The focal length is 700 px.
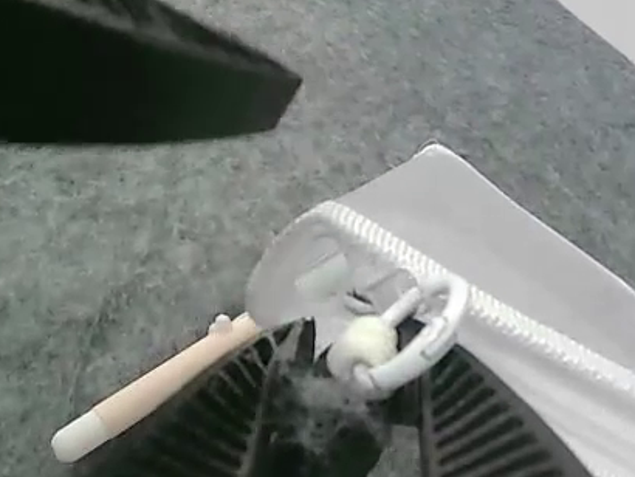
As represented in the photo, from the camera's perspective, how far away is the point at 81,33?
0.09m

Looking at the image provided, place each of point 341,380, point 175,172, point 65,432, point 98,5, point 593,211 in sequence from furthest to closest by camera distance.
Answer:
point 593,211 > point 175,172 > point 65,432 > point 341,380 > point 98,5

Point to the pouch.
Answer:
(566, 316)

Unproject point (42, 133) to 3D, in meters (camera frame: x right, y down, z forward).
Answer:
(-0.036, -0.014, 0.095)

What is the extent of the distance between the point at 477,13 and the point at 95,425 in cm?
34.9

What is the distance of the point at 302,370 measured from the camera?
11.6cm

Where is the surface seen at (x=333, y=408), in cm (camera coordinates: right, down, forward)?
(0.3, 2.6, 11.1)

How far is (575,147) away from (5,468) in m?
0.33

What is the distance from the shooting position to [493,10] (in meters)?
0.46

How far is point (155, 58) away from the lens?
99 mm

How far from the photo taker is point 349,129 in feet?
1.18

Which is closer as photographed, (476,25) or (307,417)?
(307,417)

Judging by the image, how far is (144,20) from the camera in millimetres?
98

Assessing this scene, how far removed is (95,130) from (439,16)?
1.252 ft

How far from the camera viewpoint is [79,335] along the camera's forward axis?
26.3 cm

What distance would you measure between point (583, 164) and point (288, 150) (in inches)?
7.16

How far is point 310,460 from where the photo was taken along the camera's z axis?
0.11m

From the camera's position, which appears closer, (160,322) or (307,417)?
(307,417)
